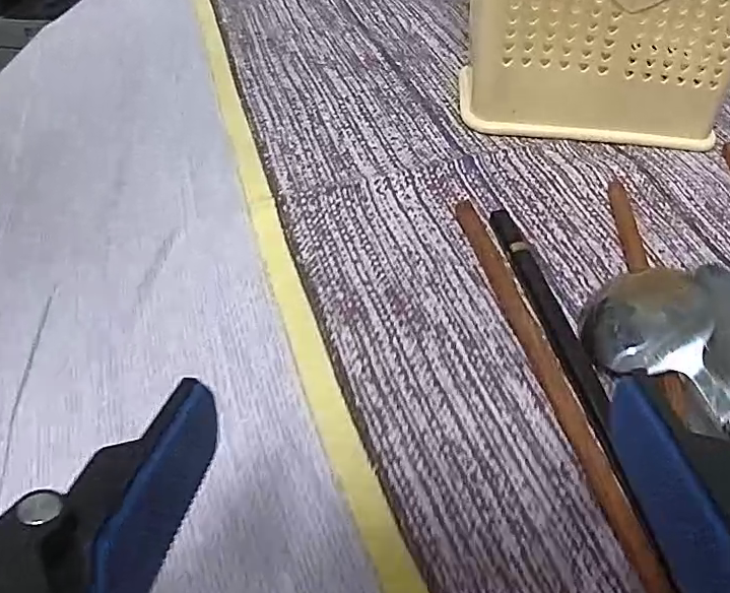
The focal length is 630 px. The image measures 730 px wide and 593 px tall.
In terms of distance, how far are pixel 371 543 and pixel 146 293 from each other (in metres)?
0.119

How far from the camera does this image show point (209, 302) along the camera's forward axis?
0.214 m

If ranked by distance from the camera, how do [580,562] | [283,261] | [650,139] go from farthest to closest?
1. [650,139]
2. [283,261]
3. [580,562]

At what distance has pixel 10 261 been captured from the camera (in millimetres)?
227

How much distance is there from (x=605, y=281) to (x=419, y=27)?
21.6 centimetres

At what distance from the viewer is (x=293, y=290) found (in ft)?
0.714

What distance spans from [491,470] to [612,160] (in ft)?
0.541

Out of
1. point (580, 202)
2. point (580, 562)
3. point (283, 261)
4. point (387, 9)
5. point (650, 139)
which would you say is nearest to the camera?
point (580, 562)

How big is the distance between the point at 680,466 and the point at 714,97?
0.787 ft

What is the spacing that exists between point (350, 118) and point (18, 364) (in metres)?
0.185

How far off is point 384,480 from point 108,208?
162 mm

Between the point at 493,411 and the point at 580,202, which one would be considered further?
the point at 580,202

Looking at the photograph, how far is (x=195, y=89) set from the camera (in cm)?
30.5

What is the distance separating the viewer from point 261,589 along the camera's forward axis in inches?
5.91

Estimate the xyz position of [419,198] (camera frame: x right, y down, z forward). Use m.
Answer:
(0.022, -0.040, 0.251)

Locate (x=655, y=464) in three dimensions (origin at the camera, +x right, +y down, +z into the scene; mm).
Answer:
(46, 28, 90)

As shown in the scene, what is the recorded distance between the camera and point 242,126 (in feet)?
0.934

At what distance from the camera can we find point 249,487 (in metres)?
0.170

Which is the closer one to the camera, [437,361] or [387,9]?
[437,361]

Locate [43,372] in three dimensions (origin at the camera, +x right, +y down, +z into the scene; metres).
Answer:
(-0.111, 0.029, 0.194)

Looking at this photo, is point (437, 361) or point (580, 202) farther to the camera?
point (580, 202)

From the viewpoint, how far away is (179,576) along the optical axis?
152 millimetres

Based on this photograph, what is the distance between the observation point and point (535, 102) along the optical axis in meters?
0.268
